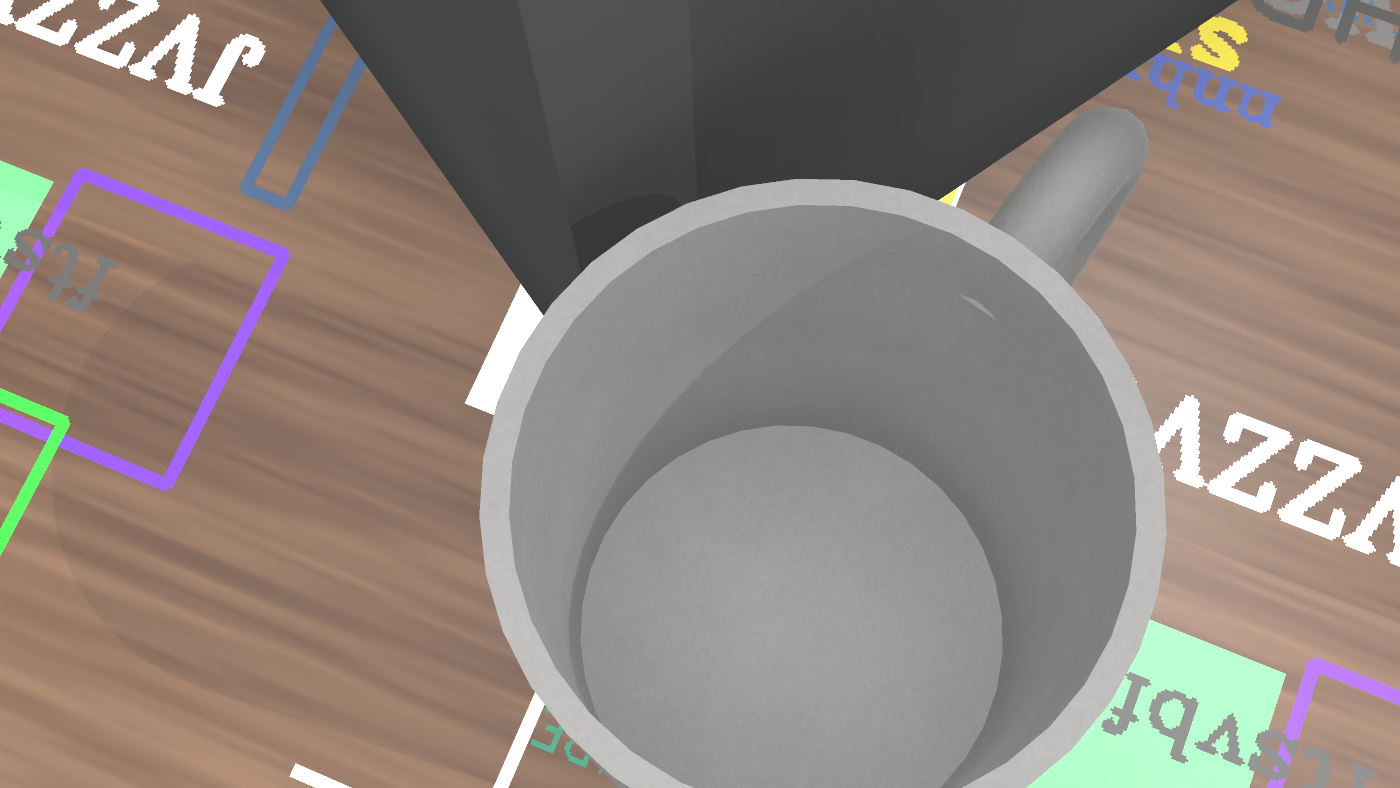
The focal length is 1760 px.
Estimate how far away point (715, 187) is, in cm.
21.9
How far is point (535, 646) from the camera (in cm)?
17.5
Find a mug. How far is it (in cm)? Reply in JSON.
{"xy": [833, 486], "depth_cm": 27.1}
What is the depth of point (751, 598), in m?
0.267
